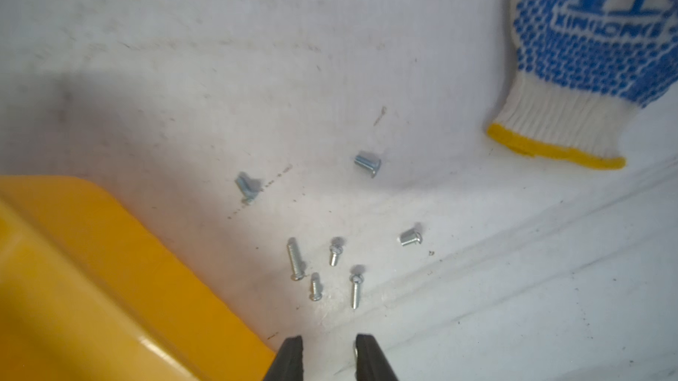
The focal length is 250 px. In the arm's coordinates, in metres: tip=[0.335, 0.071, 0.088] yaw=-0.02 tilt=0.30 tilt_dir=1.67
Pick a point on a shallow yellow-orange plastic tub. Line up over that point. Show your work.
Shallow yellow-orange plastic tub: at (112, 348)
Spot straight below the gripper: (333, 267)
Gap right in the picture ~ -0.165 m
Gap up in the picture ~ -0.063 m
Picture right, in the arm's axes = (cos(yaw), sin(yaw)) = (cos(-0.02), sin(-0.02)) = (1.000, -0.020)
Picture up, in the arm's axes = (-sin(yaw), cos(yaw)) = (0.020, 1.000)
Move = gap right * picture right + gap up * picture up = -0.165 * (1.000, -0.020) + (-0.063) * (0.020, 1.000) = (-0.166, -0.060) m
New position = tip + move = (0.335, 0.071) + (-0.166, -0.060) = (0.169, 0.011) m
Length of the move = sqrt((-0.166)**2 + (-0.060)**2) = 0.177 m
Lined up already (within 0.02 m)? 0.177 >= 0.02, so no
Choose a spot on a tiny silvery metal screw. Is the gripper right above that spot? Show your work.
Tiny silvery metal screw: at (298, 270)
Spot straight below the gripper: (333, 267)
Gap right in the picture ~ -0.024 m
Gap up in the picture ~ -0.001 m
Picture right, in the arm's axes = (cos(yaw), sin(yaw)) = (cos(-0.02), sin(-0.02)) = (1.000, -0.020)
Picture up, in the arm's axes = (-sin(yaw), cos(yaw)) = (0.020, 1.000)
Move = gap right * picture right + gap up * picture up = -0.024 * (1.000, -0.020) + (-0.001) * (0.020, 1.000) = (-0.024, -0.001) m
New position = tip + move = (0.335, 0.071) + (-0.024, -0.001) = (0.311, 0.070) m
Length of the move = sqrt((-0.024)**2 + (-0.001)**2) = 0.024 m
Lined up (within 0.02 m)? 0.024 >= 0.02, so no
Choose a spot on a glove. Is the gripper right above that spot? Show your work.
Glove: at (603, 42)
Spot straight below the gripper: (333, 267)
Gap right in the picture ~ 0.143 m
Gap up in the picture ~ 0.126 m
Picture right, in the arm's axes = (cos(yaw), sin(yaw)) = (cos(-0.02), sin(-0.02)) = (1.000, -0.020)
Picture up, in the arm's axes = (-sin(yaw), cos(yaw)) = (0.020, 1.000)
Move = gap right * picture right + gap up * picture up = 0.143 * (1.000, -0.020) + 0.126 * (0.020, 1.000) = (0.146, 0.123) m
New position = tip + move = (0.335, 0.071) + (0.146, 0.123) = (0.481, 0.194) m
Length of the move = sqrt(0.146**2 + 0.123**2) = 0.191 m
Lined up (within 0.02 m)? 0.191 >= 0.02, so no
